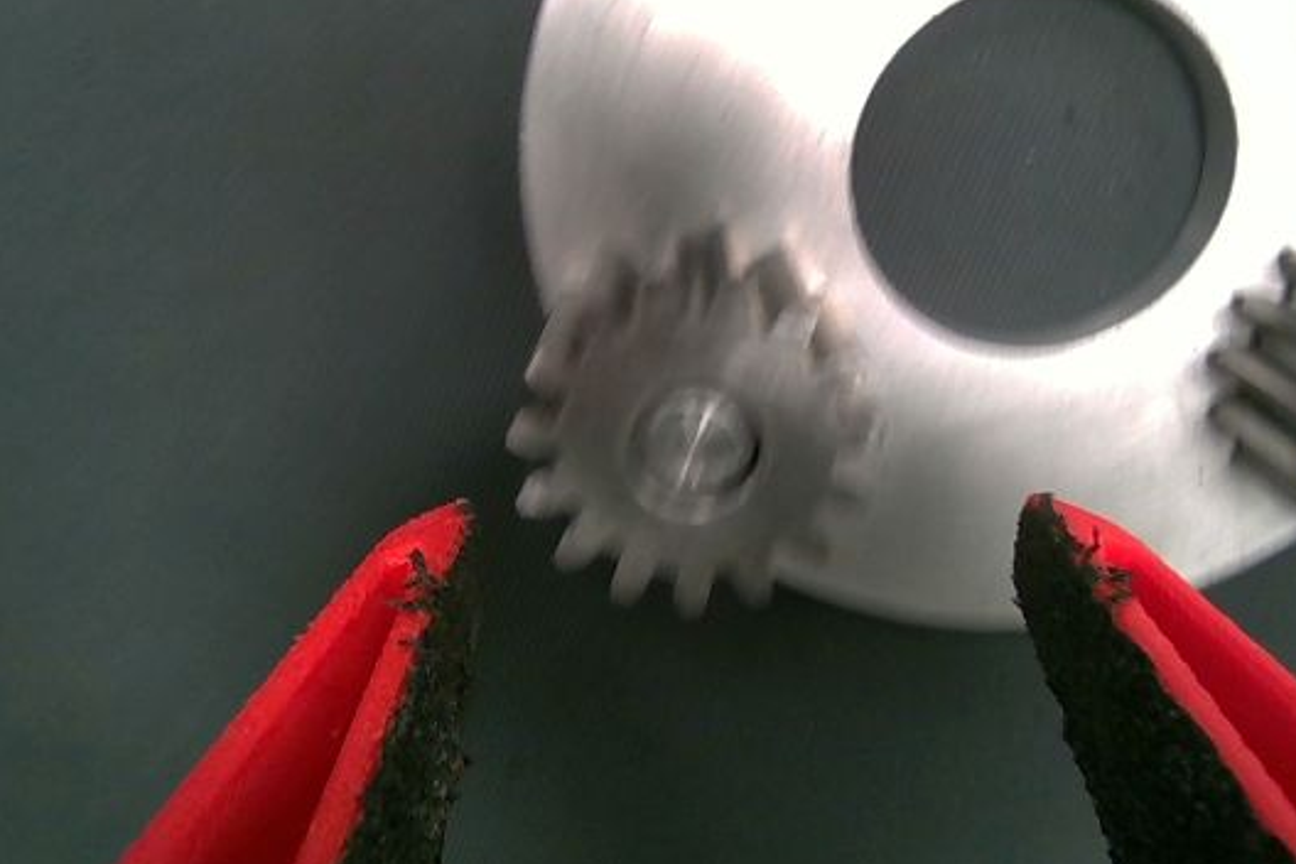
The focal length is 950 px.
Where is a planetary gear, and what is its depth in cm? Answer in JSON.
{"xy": [695, 430], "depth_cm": 10.4}
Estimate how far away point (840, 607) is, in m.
0.14
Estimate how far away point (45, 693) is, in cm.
14.9
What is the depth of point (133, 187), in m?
0.12
